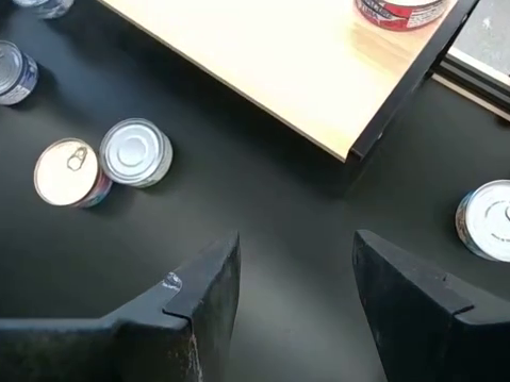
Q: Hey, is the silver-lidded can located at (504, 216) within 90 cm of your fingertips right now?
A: Yep
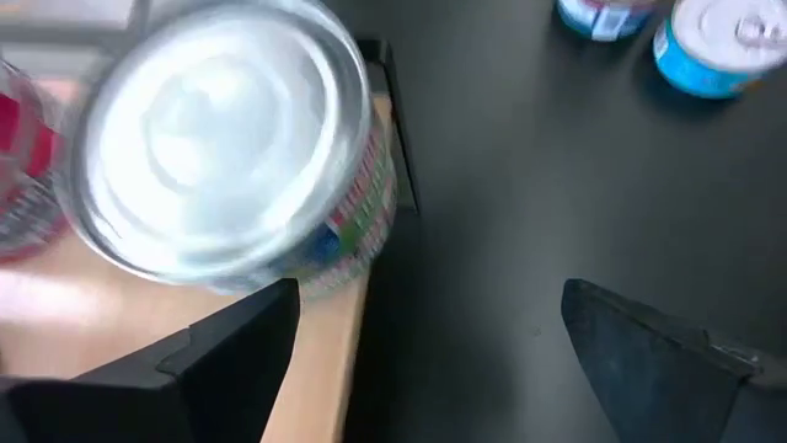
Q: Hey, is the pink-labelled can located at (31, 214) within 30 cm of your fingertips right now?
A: Yep
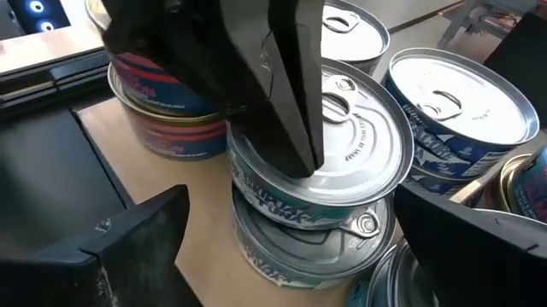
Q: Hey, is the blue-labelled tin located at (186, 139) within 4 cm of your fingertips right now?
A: Nope
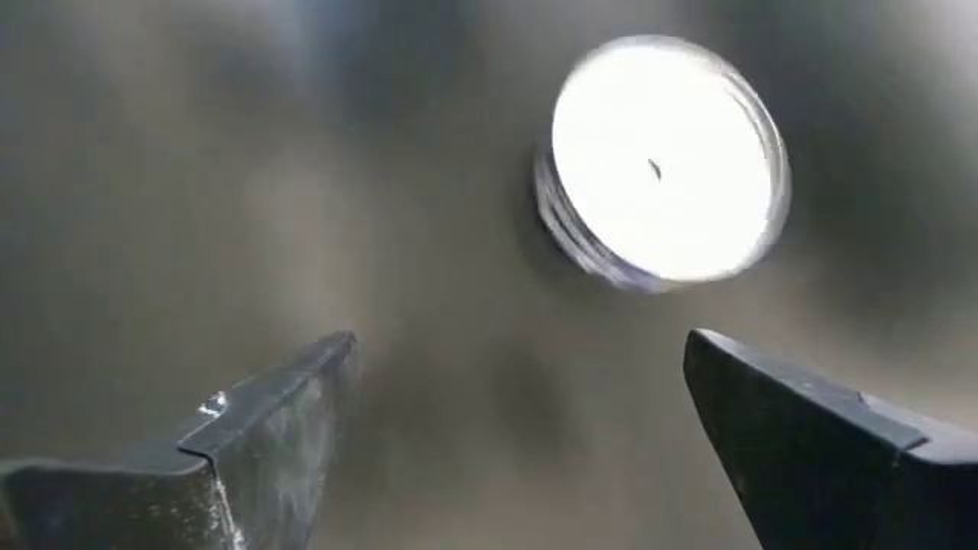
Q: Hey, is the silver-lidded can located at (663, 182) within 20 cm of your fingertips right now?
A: Yep
